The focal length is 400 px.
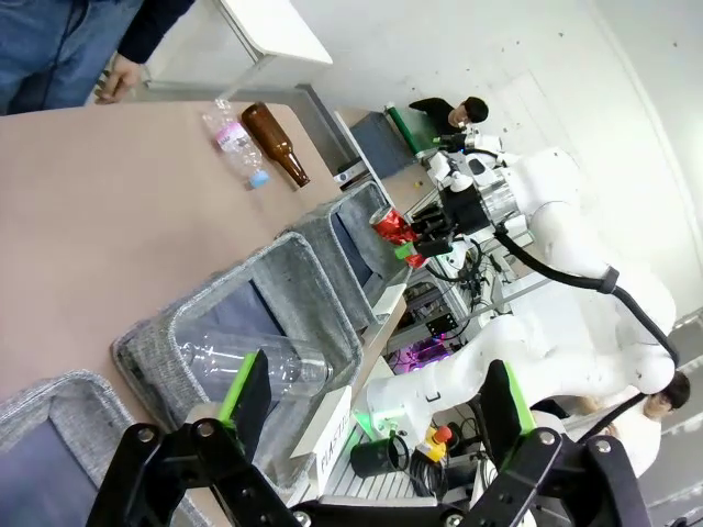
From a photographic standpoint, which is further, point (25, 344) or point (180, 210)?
point (180, 210)

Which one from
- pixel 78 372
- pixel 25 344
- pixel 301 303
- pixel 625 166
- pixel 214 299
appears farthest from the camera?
pixel 625 166

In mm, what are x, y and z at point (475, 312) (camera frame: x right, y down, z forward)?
(642, 224, 1995)

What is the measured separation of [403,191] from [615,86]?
2.776 meters

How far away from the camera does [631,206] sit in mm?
3186

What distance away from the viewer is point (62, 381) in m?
0.222

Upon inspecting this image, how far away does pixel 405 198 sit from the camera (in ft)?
6.508

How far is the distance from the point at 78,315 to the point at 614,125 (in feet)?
13.561

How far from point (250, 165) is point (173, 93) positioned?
6.091 feet

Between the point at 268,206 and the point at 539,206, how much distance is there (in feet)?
1.560

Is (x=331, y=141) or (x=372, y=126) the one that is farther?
(x=331, y=141)

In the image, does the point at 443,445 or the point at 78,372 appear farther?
the point at 443,445

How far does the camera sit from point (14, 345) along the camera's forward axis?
0.903 ft

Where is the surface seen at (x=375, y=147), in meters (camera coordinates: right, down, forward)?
(0.111, -0.568, 1.800)

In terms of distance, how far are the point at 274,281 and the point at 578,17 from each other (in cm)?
405.2

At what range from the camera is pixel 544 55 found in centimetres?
311.7

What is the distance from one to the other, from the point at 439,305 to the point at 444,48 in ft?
8.994

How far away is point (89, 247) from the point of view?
389mm

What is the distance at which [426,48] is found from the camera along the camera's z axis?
3.441m

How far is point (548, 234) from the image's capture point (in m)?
0.577

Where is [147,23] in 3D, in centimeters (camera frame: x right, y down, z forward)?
(-35.4, -42.8, 53.5)

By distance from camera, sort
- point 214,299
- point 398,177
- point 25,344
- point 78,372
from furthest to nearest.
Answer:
point 398,177, point 214,299, point 25,344, point 78,372

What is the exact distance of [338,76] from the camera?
3.698 meters
